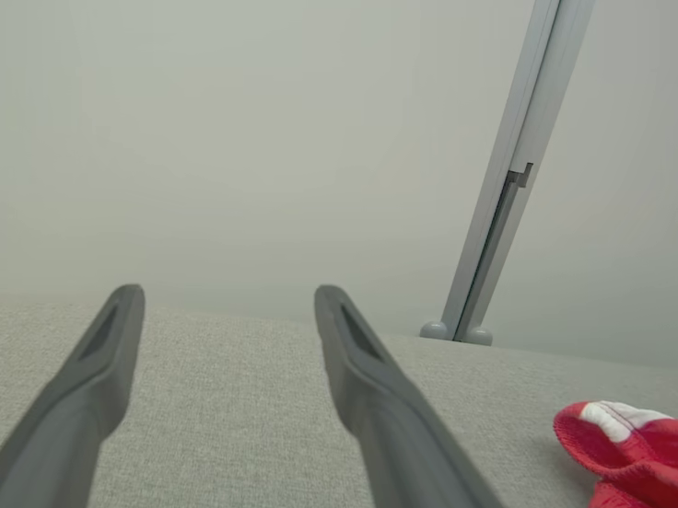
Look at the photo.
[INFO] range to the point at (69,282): 709 millimeters.
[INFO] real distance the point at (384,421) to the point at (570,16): 705 millimeters.
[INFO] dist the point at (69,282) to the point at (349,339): 777 millimeters.
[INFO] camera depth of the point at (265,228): 701 millimeters.
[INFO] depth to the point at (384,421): 72 millimeters.
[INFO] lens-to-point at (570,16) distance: 635 millimeters.
